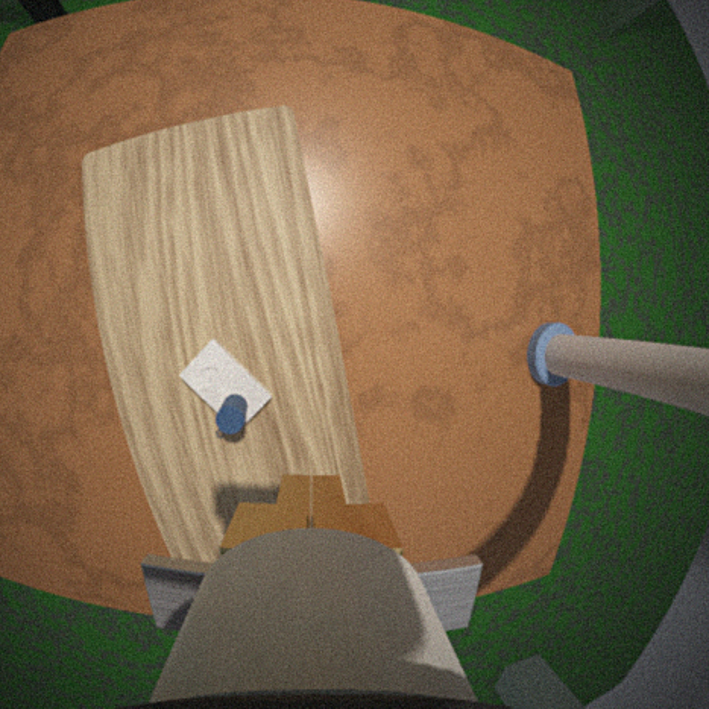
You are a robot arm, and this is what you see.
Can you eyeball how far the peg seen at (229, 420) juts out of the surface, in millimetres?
~56 mm.
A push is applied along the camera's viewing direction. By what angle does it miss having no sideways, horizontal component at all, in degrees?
~14°.
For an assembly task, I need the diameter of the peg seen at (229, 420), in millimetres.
~28 mm.
